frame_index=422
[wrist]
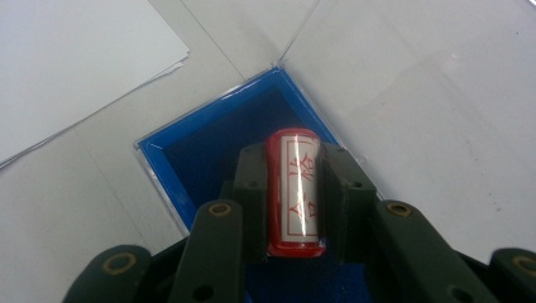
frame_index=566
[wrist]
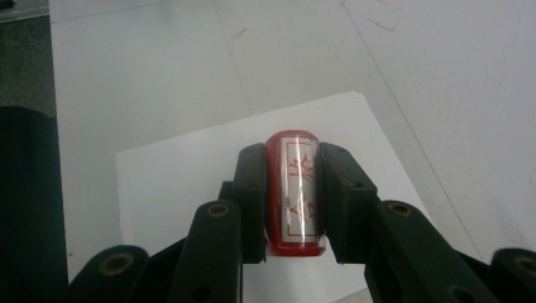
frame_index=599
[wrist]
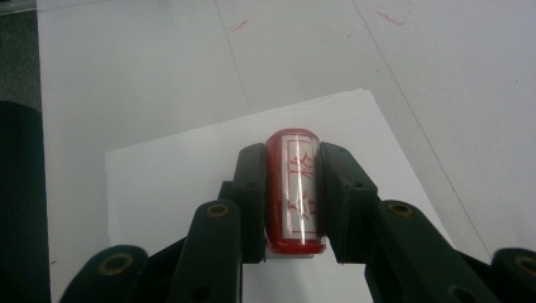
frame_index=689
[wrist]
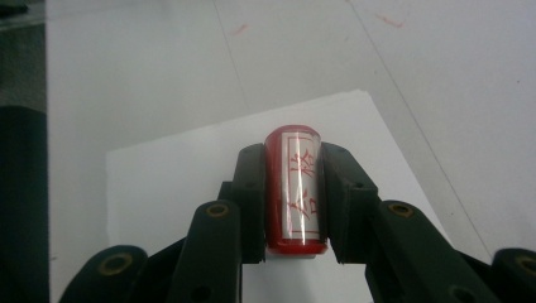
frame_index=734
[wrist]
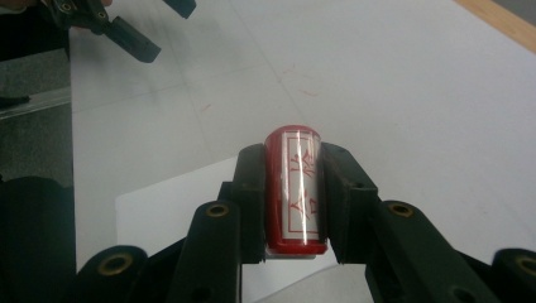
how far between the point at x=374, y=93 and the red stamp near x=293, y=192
8.8 inches.

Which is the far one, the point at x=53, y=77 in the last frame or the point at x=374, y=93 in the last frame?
The point at x=53, y=77 in the last frame.

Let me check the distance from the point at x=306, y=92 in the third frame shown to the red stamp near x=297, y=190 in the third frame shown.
3.4 inches.

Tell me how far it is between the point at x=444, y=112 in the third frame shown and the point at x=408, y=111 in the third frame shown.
0.9 inches.

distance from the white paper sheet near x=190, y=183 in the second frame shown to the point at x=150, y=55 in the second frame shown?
3.6 inches.

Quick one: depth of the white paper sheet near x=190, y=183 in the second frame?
5.8 inches.

